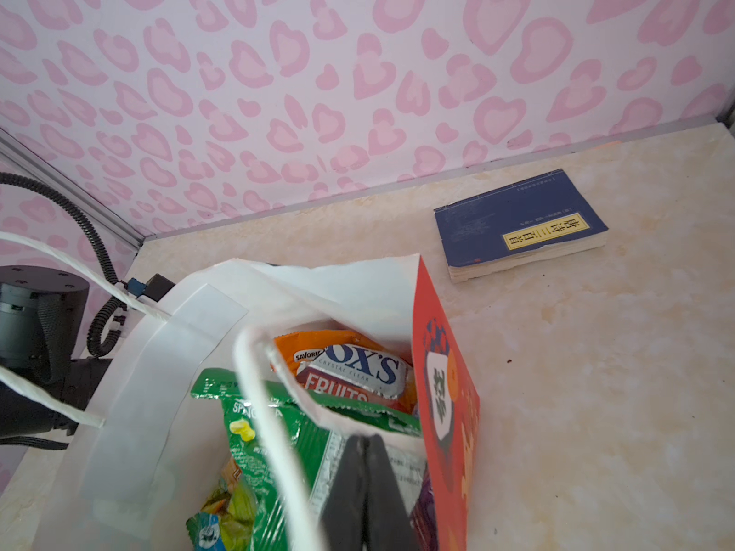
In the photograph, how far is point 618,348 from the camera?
1.057 feet

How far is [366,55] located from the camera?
1.405 ft

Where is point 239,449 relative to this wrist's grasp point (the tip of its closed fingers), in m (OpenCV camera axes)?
(-0.065, 0.036, 0.067)

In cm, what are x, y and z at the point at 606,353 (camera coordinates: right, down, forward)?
(24.7, 7.6, 32.3)

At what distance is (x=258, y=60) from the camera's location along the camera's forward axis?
449 millimetres

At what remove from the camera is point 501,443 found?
0.314 m

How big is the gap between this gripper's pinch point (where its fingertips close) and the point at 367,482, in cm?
2.0

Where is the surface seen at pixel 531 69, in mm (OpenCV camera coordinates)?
(220, -260, 420)

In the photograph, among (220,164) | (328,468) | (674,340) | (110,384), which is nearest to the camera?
(328,468)

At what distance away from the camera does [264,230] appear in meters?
0.632

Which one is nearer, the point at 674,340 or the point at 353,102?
the point at 674,340

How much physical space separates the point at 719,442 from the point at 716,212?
24.0cm

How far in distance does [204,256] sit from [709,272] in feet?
2.574

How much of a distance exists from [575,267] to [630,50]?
268mm

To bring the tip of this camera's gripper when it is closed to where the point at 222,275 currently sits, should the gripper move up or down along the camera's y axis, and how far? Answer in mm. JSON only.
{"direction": "up", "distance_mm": 51}

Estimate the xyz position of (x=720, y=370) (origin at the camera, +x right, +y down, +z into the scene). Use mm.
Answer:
(323, 81, 287)

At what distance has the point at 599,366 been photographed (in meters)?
0.319

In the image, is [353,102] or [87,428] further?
[353,102]

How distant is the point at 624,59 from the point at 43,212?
3.553ft

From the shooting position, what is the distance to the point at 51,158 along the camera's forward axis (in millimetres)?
641

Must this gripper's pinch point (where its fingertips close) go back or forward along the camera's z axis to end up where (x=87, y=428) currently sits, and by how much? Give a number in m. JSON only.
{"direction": "forward", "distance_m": 0.065}

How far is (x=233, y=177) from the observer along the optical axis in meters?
0.630

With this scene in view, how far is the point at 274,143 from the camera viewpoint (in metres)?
0.557

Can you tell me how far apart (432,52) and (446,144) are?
0.138 m

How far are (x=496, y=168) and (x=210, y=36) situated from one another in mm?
461

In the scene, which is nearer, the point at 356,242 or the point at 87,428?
the point at 87,428

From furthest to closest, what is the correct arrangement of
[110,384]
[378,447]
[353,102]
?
1. [353,102]
2. [110,384]
3. [378,447]
